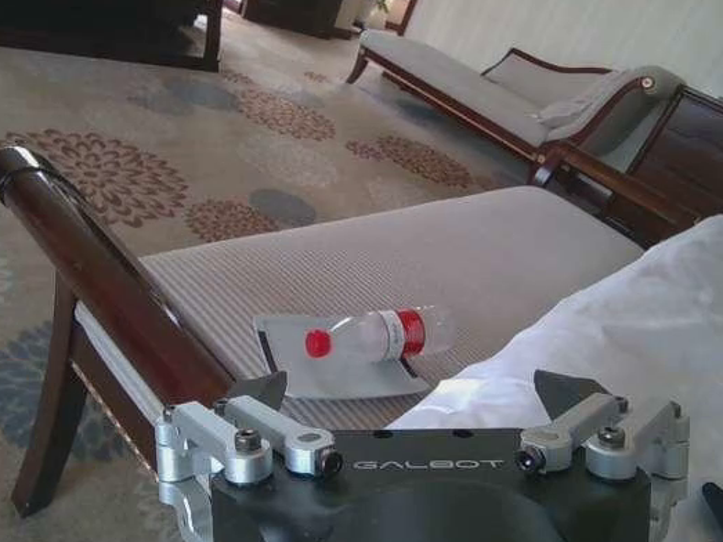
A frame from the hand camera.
The depth of point (632, 97) is 266 centimeters.
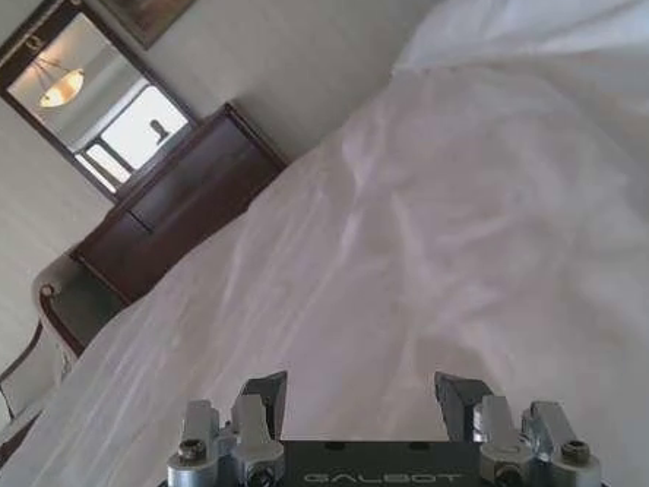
The depth of the white linen at (532, 198) is 42 centimeters.
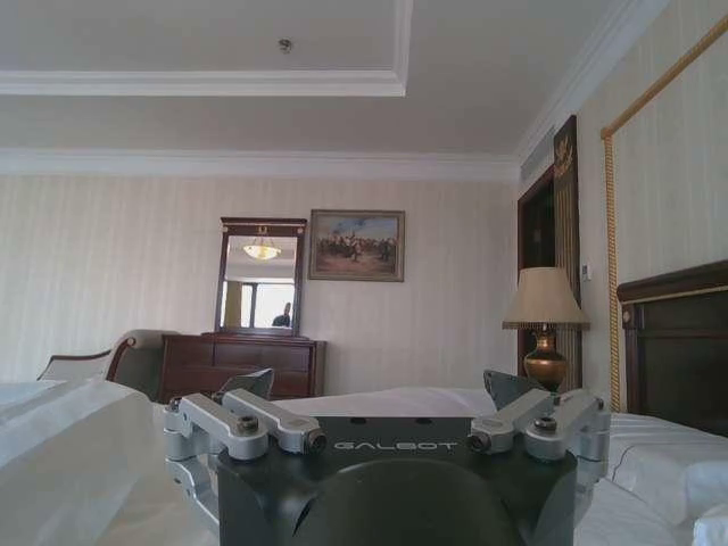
The depth of the dark headboard at (677, 342) is 151 centimeters.
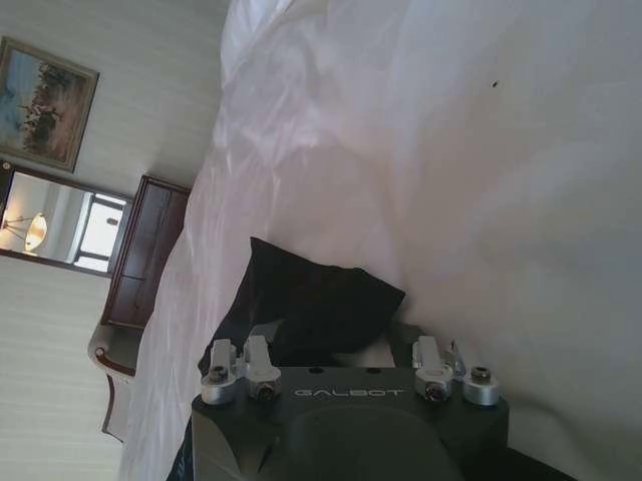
The depth of point (46, 235) is 298 centimeters.
